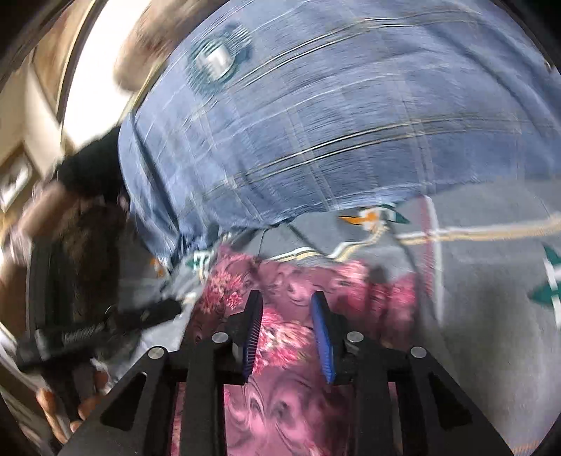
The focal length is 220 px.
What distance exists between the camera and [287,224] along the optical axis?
0.348m

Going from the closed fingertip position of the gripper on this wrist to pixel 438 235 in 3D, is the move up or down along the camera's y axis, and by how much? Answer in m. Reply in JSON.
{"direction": "up", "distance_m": 0.040}

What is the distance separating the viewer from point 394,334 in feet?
0.451

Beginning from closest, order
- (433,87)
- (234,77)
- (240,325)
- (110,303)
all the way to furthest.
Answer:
(240,325) → (433,87) → (234,77) → (110,303)

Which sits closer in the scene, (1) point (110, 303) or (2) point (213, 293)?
(2) point (213, 293)

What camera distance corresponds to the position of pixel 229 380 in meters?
0.062

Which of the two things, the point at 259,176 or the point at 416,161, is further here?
the point at 259,176

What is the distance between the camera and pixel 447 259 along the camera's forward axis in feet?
0.497

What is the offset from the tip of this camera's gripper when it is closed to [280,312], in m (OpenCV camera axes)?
(-0.005, 0.024, 0.043)

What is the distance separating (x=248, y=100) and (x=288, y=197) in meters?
0.172

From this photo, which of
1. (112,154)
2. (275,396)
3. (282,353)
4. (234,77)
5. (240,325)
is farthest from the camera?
(112,154)

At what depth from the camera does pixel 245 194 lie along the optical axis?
37.1 cm

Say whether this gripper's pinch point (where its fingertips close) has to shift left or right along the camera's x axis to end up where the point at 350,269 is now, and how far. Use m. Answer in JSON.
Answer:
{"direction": "right", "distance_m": 0.057}

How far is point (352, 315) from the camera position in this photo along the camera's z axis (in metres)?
0.151

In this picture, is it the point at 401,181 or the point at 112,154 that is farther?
the point at 112,154

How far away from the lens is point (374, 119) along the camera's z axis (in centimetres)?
22.9

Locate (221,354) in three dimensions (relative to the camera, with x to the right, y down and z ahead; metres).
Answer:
(-0.023, 0.043, 0.070)

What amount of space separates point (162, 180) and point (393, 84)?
0.502 meters

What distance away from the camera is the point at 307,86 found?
241 millimetres

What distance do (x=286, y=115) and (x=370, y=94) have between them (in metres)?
0.122

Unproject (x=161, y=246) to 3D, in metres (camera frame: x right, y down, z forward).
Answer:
(-0.317, 0.019, 0.491)

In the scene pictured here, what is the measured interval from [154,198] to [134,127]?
216 mm

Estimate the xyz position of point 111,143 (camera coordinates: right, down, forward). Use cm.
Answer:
(-58.6, -32.1, 49.9)

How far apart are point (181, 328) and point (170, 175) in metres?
0.332

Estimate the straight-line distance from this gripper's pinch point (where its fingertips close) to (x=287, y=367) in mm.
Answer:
53

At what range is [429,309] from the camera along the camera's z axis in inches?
5.30

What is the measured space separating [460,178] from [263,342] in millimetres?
303
